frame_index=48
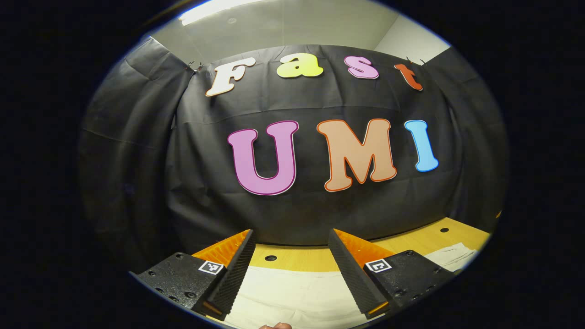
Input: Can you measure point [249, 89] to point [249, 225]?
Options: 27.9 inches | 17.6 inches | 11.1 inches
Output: 27.9 inches
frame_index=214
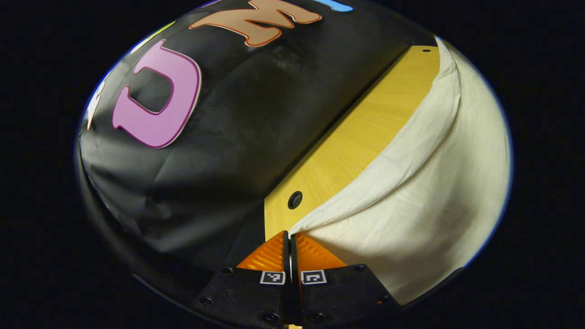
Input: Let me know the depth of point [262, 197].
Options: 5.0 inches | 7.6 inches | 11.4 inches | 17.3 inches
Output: 17.3 inches
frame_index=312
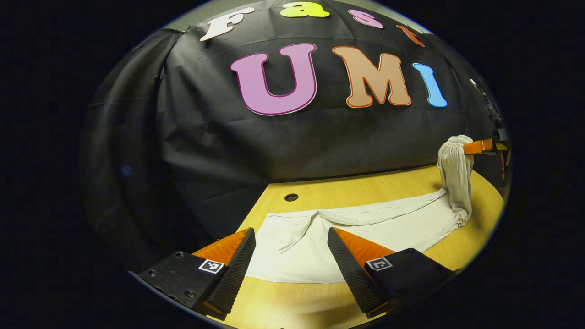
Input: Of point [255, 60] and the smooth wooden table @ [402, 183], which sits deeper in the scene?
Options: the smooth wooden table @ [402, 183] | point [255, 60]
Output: the smooth wooden table @ [402, 183]
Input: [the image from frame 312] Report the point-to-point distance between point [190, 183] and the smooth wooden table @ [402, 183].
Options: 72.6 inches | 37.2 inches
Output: 37.2 inches
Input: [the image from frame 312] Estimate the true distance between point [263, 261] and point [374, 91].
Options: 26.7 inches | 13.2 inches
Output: 26.7 inches
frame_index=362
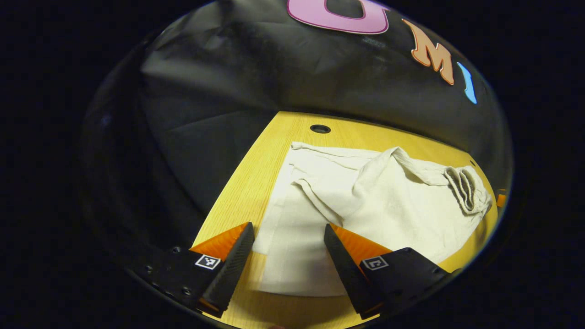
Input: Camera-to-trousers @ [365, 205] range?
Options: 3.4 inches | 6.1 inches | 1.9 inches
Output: 6.1 inches
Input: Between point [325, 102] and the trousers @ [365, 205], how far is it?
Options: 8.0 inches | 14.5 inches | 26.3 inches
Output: 14.5 inches
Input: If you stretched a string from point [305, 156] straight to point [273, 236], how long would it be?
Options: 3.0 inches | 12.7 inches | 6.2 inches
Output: 6.2 inches
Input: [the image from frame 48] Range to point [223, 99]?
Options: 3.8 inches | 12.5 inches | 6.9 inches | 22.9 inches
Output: 22.9 inches
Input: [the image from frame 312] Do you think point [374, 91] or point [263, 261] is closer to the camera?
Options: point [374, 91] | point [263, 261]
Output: point [263, 261]
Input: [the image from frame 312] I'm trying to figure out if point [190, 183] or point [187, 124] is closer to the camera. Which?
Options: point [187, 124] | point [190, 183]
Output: point [187, 124]
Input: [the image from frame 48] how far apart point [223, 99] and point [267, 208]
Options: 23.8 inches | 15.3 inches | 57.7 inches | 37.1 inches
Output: 23.8 inches
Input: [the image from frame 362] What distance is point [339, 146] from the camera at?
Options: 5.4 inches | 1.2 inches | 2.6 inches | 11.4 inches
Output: 11.4 inches
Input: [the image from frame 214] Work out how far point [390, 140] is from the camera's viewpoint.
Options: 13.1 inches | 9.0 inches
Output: 9.0 inches
